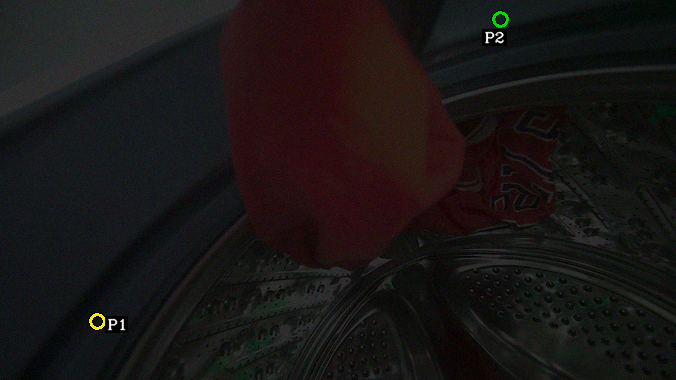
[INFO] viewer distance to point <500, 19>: 129 millimetres
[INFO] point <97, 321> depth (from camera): 103 millimetres
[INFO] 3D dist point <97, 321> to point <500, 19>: 232 millimetres
